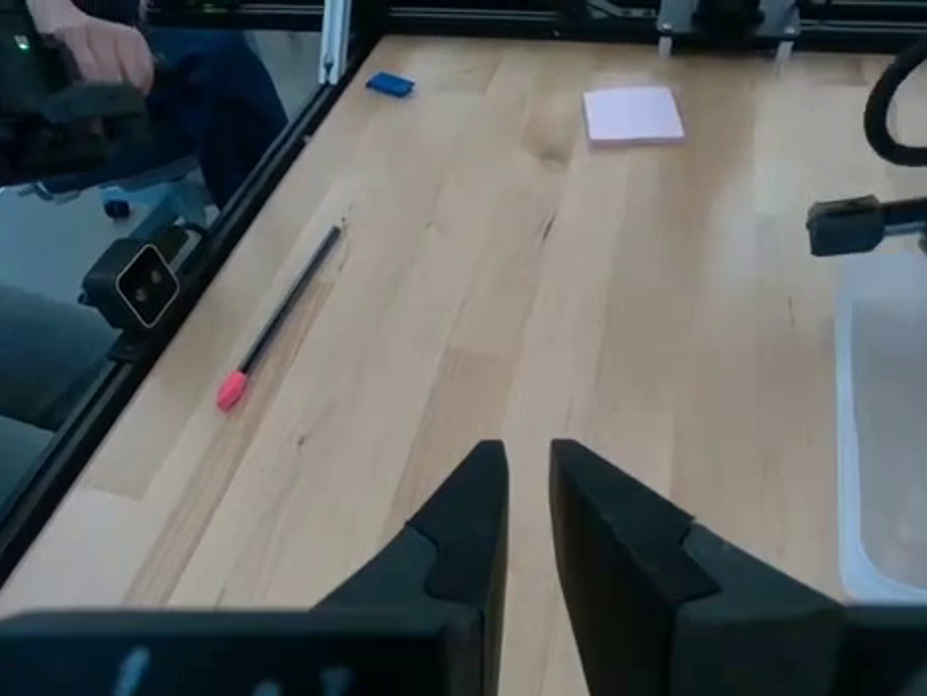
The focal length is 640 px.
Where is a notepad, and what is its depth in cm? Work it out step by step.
Location: (633, 116)
Edge pixels: (588, 116), (679, 114)
Size in pixels = √((679 − 588)² + (116 − 114)²) = 91 px
Real size ≈ 7.7 cm
Depth = focal length × real size / size in pixels = 640 × 7.7 / 91 = 54.2 cm
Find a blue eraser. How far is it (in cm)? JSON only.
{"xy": [384, 82], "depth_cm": 62.4}
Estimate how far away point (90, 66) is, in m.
0.404
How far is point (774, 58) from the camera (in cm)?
59.7
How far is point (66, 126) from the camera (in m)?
0.383
